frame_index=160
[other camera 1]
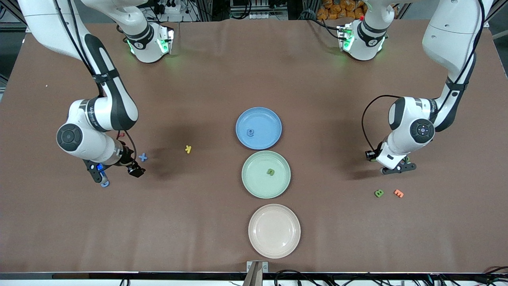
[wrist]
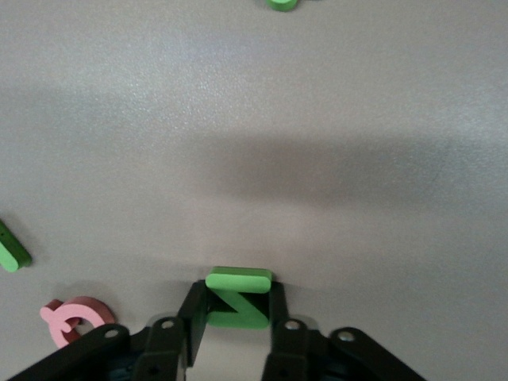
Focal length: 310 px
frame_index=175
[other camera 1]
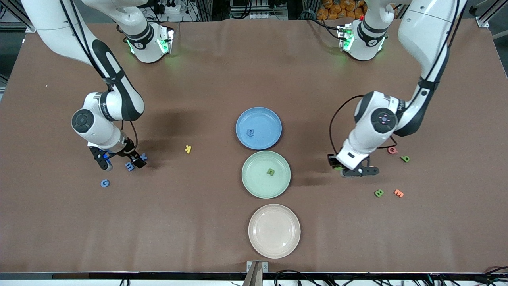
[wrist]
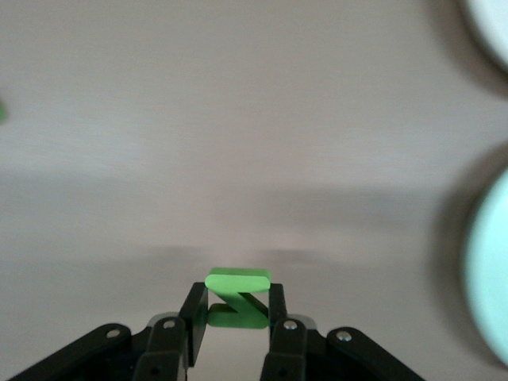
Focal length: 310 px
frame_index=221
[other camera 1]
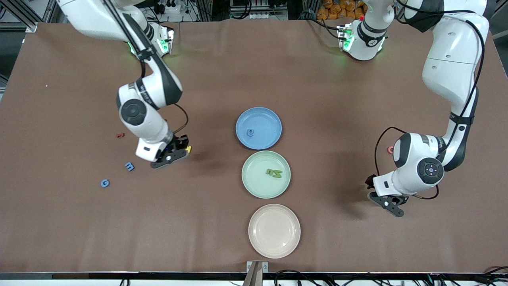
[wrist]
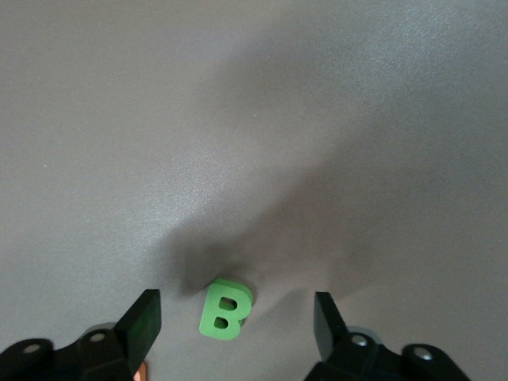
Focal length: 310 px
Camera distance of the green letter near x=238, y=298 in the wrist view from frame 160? 14.9 centimetres
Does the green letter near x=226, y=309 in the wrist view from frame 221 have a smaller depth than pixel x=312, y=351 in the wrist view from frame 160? no
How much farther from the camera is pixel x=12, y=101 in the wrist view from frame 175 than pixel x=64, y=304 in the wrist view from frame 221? 3.7 centimetres
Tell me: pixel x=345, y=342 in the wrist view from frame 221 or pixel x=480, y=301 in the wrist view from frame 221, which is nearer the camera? pixel x=345, y=342 in the wrist view from frame 221
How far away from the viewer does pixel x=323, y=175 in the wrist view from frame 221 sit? 16.0 centimetres
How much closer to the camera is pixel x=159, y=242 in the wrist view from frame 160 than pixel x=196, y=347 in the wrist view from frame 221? 2.4 centimetres
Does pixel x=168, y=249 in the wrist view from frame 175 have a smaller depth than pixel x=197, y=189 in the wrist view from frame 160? no
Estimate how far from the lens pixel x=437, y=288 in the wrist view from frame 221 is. 16.5 centimetres
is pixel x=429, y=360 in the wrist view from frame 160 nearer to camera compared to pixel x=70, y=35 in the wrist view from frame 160 no
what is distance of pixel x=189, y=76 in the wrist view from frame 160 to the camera 13.7 centimetres
